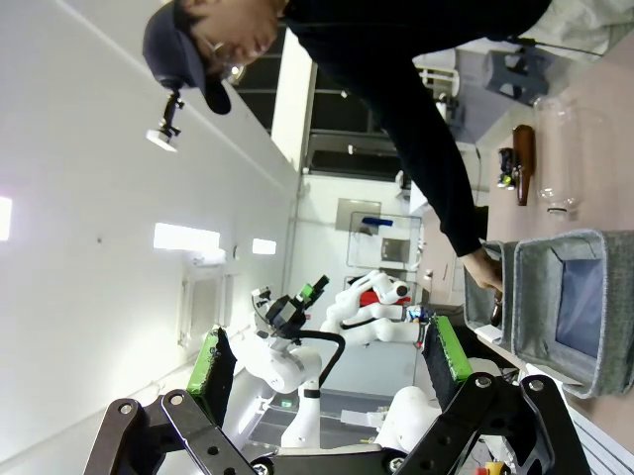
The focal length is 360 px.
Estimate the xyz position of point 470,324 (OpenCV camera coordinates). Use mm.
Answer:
(405, 212, 886)

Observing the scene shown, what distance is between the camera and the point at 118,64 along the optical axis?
164.1 cm

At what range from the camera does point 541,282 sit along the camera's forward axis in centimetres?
59.7

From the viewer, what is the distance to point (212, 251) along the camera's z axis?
321.6 centimetres

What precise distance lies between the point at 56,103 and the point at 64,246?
0.701 m

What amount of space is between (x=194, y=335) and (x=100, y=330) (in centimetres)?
122.1

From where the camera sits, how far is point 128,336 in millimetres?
2023

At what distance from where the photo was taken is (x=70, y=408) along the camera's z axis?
146.5 cm

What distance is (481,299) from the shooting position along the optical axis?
2.975 feet

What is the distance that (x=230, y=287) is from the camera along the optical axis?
3686 millimetres

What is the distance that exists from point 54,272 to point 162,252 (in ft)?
3.311

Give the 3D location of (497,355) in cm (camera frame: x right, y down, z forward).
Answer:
(96.6, 59.8, 170.8)

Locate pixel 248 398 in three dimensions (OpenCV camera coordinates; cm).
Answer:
(-94.1, 208.7, 452.8)

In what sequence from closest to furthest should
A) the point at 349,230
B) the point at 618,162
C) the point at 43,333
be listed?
the point at 618,162 < the point at 43,333 < the point at 349,230

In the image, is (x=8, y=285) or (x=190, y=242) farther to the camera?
(x=190, y=242)

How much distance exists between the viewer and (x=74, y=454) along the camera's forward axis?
1.423m

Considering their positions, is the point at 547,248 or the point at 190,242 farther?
the point at 190,242

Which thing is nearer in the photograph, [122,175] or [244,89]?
[122,175]

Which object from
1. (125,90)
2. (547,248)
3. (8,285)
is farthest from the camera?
(125,90)

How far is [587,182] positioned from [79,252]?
202.8 centimetres

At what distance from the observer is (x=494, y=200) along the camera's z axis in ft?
3.323

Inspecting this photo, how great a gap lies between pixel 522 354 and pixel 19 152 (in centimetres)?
183.6

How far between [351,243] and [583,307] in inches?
215.73
